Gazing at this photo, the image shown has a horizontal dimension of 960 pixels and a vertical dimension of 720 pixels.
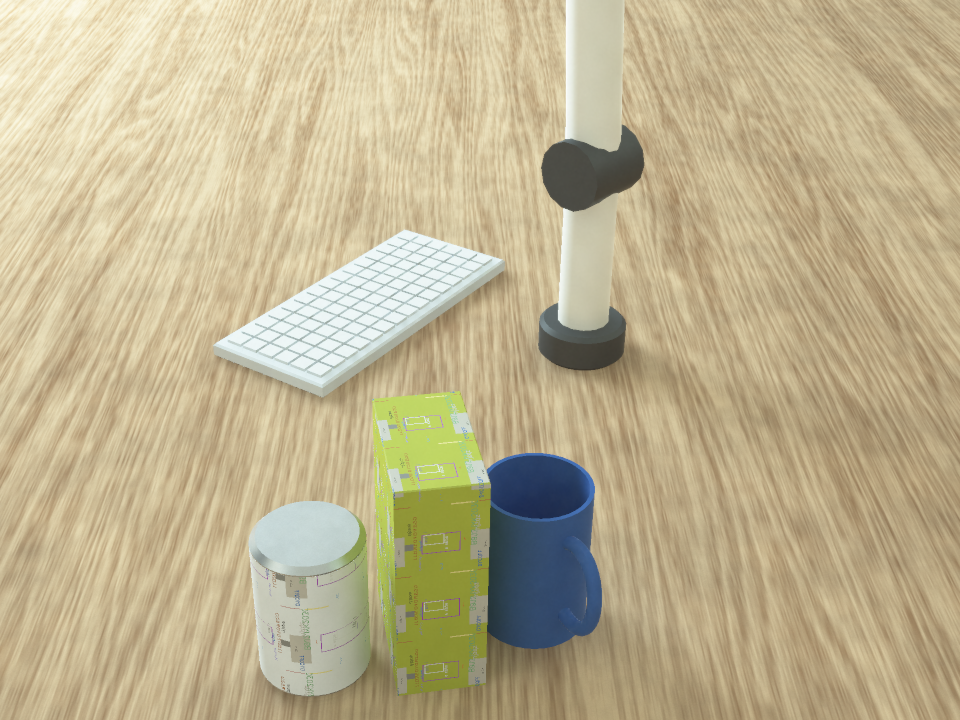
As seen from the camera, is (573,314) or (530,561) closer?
(530,561)

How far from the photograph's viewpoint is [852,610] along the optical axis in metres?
0.937

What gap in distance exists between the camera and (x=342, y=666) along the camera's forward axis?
0.847m

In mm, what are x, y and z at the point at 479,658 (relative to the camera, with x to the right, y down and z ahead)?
(0, 195, 854)

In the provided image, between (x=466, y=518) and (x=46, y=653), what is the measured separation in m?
0.318

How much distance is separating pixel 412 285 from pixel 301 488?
32.6 cm

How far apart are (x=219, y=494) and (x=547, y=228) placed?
573 mm

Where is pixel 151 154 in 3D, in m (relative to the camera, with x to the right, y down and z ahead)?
(-0.410, -0.256, 1.633)

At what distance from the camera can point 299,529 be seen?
83.0 cm

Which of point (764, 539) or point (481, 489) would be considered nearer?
point (481, 489)

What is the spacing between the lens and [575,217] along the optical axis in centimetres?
115.0

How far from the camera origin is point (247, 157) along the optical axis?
163.0 centimetres

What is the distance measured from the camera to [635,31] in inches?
82.70

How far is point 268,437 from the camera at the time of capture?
111.0 cm

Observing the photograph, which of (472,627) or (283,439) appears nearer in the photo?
(472,627)

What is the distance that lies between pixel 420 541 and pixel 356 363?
418 millimetres

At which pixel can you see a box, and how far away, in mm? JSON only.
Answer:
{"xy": [431, 541], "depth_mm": 796}

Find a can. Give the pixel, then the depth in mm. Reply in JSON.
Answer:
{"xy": [311, 597], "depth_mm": 808}

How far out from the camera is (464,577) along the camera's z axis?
2.676ft
